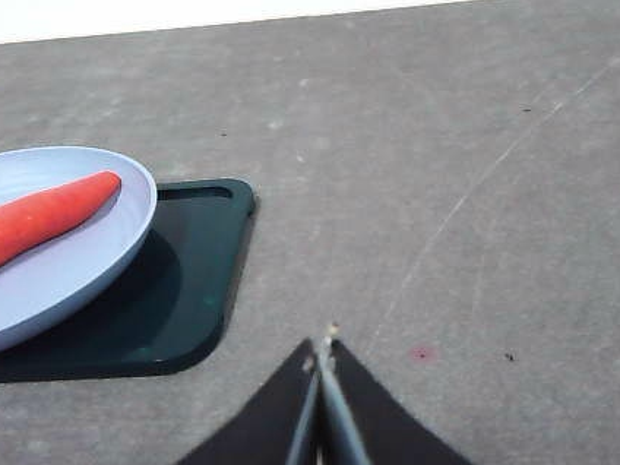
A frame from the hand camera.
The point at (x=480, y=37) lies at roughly 61.3 cm from the camera.
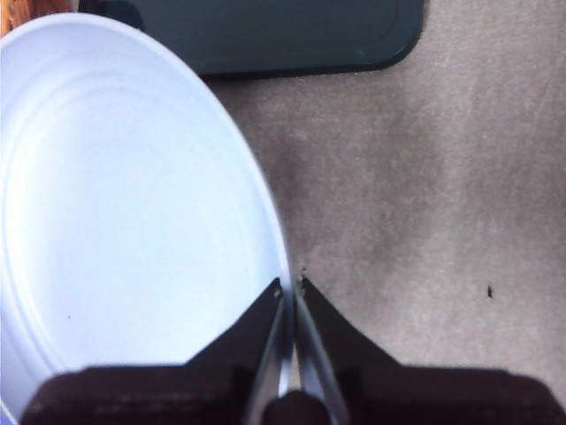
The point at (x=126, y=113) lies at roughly 16.3 cm from the camera.
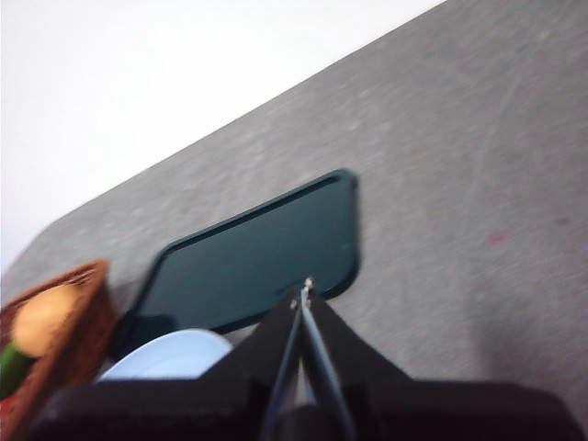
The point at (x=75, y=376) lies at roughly 37.5 cm from the camera.
